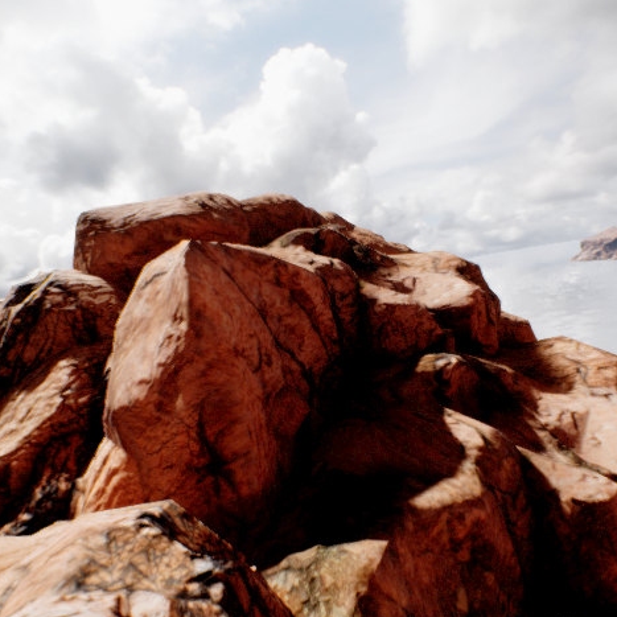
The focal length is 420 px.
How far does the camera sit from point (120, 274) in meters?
30.9

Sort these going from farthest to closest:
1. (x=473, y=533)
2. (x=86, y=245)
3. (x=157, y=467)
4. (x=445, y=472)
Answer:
(x=86, y=245) > (x=445, y=472) > (x=157, y=467) > (x=473, y=533)

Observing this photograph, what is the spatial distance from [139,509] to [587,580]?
1903 centimetres

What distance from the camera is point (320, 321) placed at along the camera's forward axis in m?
26.1

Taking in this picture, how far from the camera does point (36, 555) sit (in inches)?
379

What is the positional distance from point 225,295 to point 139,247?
47.7 feet

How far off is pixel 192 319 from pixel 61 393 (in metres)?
11.6

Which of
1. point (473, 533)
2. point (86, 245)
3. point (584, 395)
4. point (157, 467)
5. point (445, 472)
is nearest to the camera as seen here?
point (473, 533)

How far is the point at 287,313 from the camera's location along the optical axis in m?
24.2

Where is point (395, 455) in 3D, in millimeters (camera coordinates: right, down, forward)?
(3982, 6699, 18494)

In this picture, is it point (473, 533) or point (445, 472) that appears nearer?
point (473, 533)

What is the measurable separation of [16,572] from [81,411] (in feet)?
48.4

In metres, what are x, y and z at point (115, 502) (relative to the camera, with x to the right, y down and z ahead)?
(-7.83, 7.95, 17.04)

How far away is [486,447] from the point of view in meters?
19.4

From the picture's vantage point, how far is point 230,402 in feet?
53.8

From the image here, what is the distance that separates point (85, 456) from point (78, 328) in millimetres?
8401

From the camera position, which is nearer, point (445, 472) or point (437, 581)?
point (437, 581)

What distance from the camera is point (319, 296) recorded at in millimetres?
26216

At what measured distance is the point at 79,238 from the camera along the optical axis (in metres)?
32.1

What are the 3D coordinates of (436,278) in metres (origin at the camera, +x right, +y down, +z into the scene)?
(10.81, -2.45, 35.28)

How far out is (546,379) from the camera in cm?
2841

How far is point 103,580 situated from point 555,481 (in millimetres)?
19745

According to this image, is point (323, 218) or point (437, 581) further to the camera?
point (323, 218)
